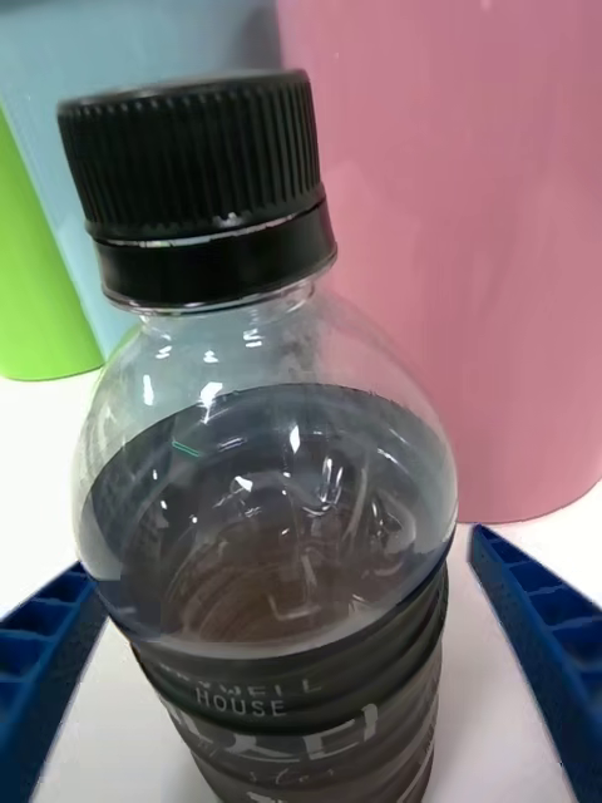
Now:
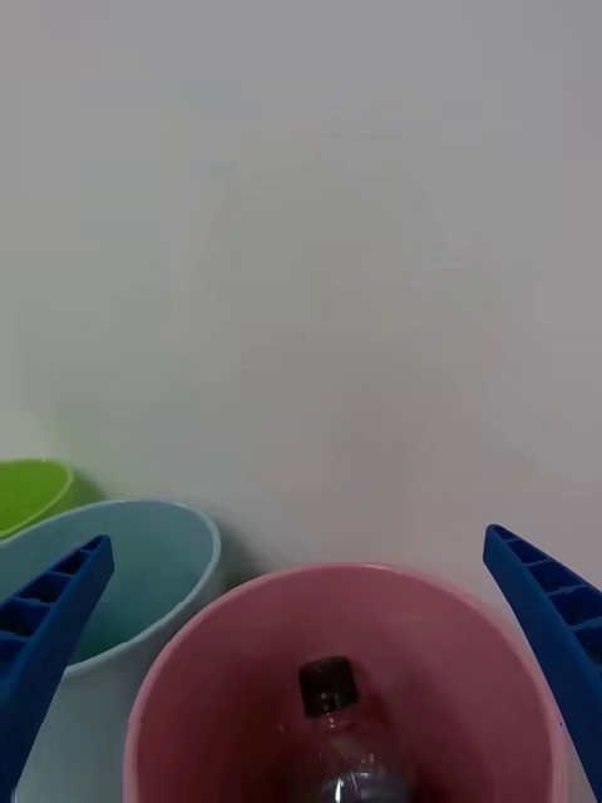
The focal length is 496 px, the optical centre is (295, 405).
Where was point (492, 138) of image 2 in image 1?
out of view
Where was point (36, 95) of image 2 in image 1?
out of view
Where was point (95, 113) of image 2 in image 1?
out of view
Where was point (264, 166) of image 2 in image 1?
out of view
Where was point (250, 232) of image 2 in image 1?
out of view
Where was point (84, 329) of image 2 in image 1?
out of view
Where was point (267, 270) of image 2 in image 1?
out of view
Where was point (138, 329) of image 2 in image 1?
out of view
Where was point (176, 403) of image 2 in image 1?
out of view
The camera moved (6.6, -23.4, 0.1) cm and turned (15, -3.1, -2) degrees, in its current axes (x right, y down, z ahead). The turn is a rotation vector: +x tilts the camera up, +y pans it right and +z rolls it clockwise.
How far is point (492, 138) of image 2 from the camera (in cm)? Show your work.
Match in image 1: out of view, so can't triangulate
Estimated depth ~ 18.8 cm
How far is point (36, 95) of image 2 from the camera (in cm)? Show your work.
Match in image 1: out of view, so can't triangulate
Estimated depth ~ 31.1 cm
